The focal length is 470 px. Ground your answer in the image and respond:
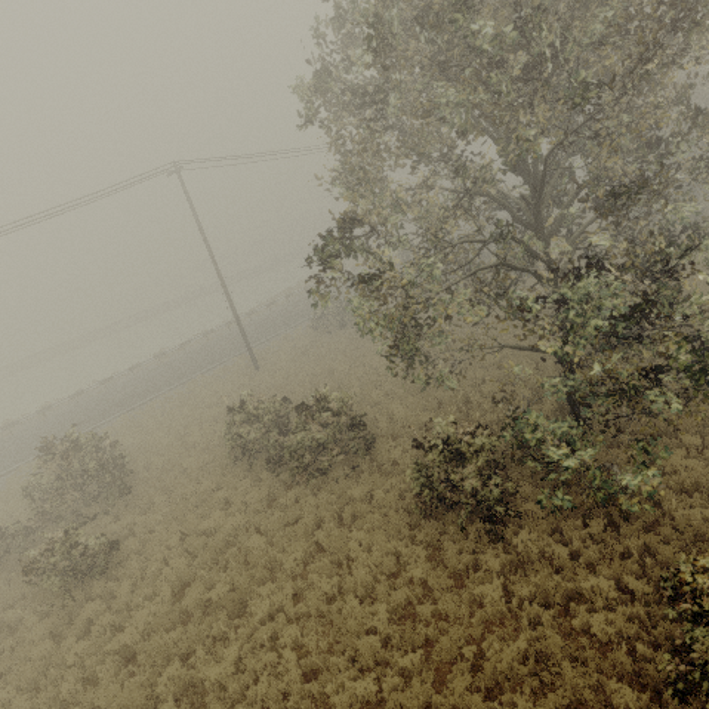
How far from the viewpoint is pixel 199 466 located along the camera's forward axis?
1954 cm

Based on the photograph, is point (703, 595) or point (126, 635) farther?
point (126, 635)

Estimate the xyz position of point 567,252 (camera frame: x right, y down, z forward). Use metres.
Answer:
(5.67, -2.74, 12.16)

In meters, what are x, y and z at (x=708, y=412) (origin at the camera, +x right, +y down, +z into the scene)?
(9.44, 1.50, 12.34)

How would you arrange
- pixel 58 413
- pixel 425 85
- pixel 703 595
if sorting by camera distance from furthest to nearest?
1. pixel 58 413
2. pixel 425 85
3. pixel 703 595

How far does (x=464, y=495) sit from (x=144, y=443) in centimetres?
1832

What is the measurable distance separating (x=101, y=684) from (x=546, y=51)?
15285 mm

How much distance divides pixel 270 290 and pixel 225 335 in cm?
1838

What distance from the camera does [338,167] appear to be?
549 inches

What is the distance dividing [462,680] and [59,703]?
928 centimetres

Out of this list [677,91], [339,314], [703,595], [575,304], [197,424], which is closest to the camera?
[703,595]

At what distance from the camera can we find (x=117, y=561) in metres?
15.5

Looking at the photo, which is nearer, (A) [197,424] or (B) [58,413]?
(A) [197,424]

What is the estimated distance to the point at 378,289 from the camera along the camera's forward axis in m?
9.81

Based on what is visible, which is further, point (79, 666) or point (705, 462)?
point (79, 666)

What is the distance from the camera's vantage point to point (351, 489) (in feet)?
49.1

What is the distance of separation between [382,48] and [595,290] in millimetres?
6057

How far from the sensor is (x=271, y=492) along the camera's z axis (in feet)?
54.2

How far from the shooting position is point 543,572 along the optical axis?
10172mm

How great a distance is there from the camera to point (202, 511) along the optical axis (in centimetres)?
1617

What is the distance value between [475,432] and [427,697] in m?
5.39
